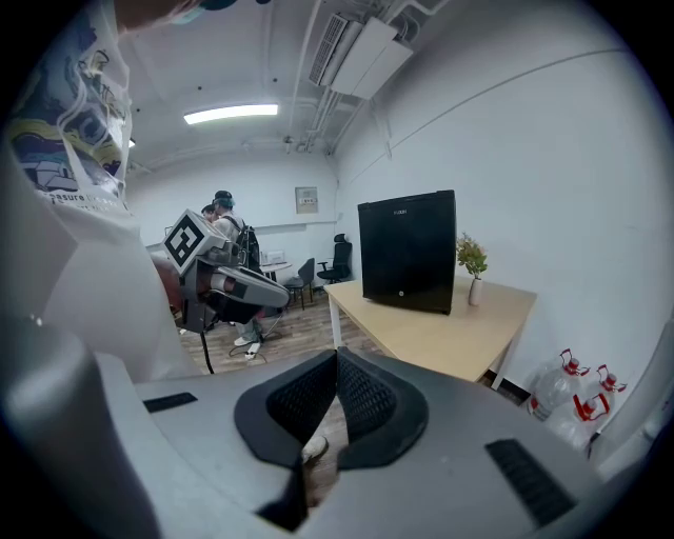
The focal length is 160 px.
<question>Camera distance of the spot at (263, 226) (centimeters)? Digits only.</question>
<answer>288.3</answer>
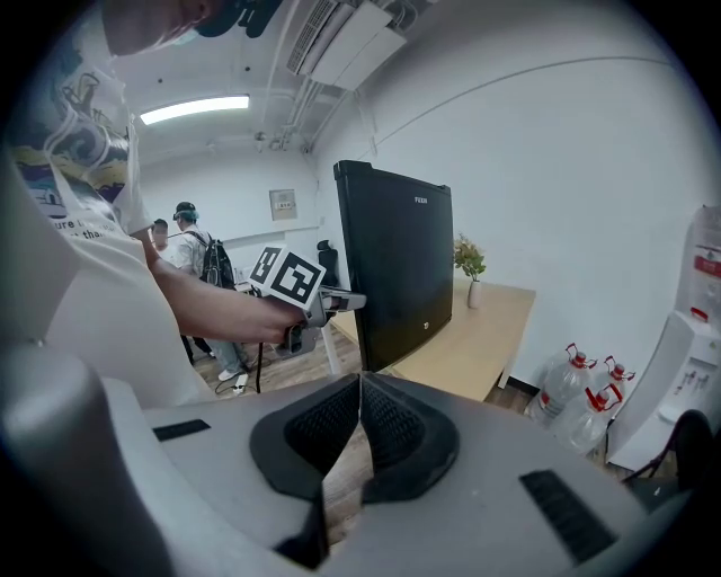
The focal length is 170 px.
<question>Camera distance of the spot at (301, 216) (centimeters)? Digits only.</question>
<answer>293.3</answer>
